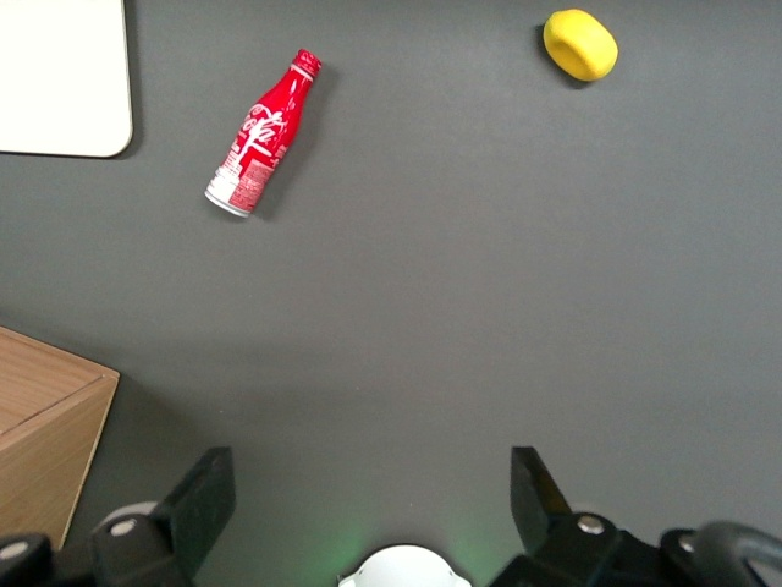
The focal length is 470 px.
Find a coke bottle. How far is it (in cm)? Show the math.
Position in the image: (263, 136)
Opposite edges: (224, 209), (311, 54)
Span in the image = √((311 - 224)² + (209 - 54)²) = 178 px
Real span ≈ 18.7 cm
Distance from the camera = focal length × real span / span in the image = 470 × 18.7 / 178 = 49.4 cm
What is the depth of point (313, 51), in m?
0.52
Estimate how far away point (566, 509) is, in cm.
10.6
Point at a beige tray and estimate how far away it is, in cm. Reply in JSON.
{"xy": [61, 75], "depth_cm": 51.6}
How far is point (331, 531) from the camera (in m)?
0.65
